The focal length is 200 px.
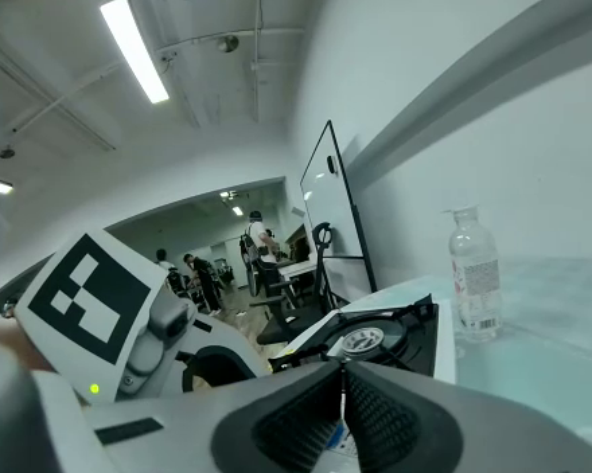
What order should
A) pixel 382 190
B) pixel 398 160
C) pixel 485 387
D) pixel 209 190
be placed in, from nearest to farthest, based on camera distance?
pixel 485 387
pixel 398 160
pixel 382 190
pixel 209 190

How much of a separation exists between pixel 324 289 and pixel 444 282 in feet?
3.511

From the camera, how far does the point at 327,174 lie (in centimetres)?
140.4

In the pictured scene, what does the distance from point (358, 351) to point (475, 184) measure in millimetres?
832

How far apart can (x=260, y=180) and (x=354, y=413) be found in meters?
3.150

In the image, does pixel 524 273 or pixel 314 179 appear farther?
pixel 314 179

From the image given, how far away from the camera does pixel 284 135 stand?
10.304 ft

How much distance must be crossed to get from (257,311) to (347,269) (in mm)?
2018

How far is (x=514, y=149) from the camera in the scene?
42.1cm

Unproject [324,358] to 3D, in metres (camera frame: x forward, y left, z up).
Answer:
(0.247, -0.034, -0.166)

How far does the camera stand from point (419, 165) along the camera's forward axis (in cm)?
91.6

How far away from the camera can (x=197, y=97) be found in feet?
7.934

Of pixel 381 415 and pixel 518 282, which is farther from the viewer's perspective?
pixel 518 282

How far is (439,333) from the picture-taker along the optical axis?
0.198 meters

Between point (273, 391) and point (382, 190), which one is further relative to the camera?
point (382, 190)

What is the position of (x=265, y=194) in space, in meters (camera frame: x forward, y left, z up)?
(4.842, 0.717, 0.986)

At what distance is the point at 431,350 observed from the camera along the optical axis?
17.6cm

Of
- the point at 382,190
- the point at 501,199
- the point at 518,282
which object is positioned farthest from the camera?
the point at 382,190

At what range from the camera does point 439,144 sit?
751 mm

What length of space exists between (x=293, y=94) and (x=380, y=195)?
6.209 ft

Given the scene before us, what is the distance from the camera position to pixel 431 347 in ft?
0.594

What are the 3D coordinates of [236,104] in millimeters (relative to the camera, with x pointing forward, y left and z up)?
(2859, 957, 1961)

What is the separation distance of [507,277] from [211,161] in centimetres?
341.9
